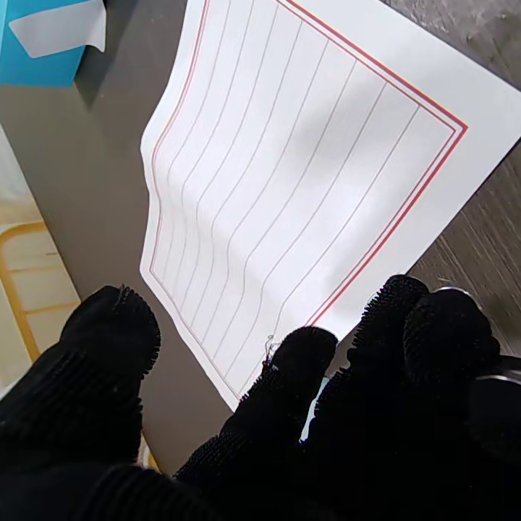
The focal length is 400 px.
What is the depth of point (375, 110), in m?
0.15
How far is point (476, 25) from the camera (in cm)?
11.9
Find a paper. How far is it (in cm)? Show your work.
Position in the image: (58, 30)
Edges: (14, 34), (105, 24)
Span in the image = sqrt((105 - 14)^2 + (34 - 24)^2) = 92 px
Physical span ≈ 5.8 cm
Distance from the camera = focal length * physical span / span in the image = 400 * 5.8 / 92 = 25.2 cm
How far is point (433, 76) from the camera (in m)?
0.13
